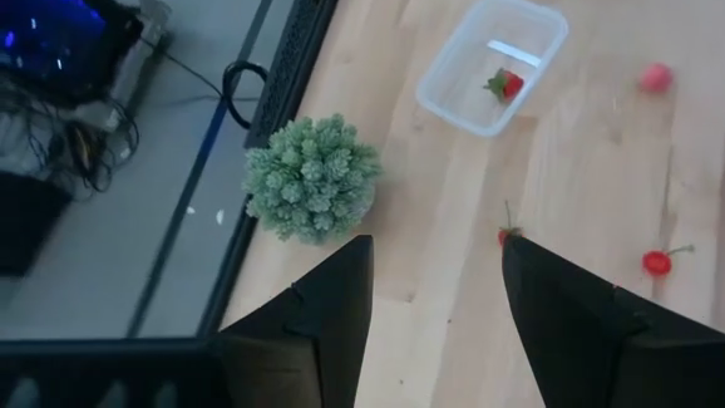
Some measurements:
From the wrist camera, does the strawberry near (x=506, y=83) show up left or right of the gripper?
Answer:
right
